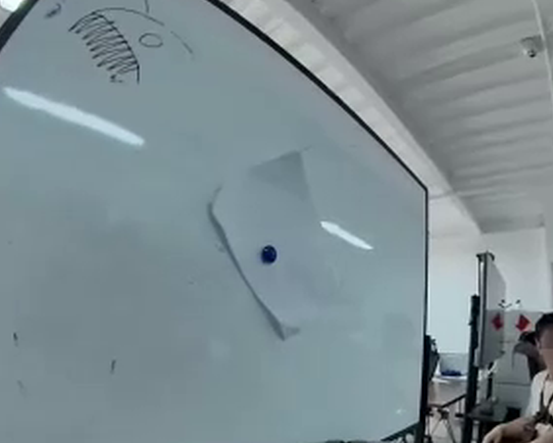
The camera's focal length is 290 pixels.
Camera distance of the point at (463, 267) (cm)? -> It's about 333.0 centimetres away.
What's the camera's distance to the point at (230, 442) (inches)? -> Its depth is about 15.2 inches.
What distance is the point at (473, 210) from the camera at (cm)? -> Depth: 330.9 centimetres.
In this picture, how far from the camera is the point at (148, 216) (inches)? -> That's 16.2 inches.
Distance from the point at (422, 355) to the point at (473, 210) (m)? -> It's about 3.233 metres.
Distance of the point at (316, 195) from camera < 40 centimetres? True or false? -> False
